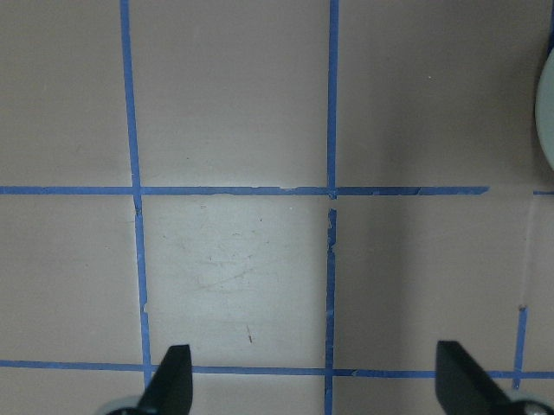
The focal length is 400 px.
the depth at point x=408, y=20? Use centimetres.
44.5 cm.
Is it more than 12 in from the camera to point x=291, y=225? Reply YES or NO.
YES
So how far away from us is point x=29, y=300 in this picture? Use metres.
Its depth is about 0.522 m.
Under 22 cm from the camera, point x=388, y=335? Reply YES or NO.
NO
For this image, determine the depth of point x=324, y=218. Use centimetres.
48.7 cm or so.
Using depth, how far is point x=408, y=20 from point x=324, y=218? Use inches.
9.5 in or so.
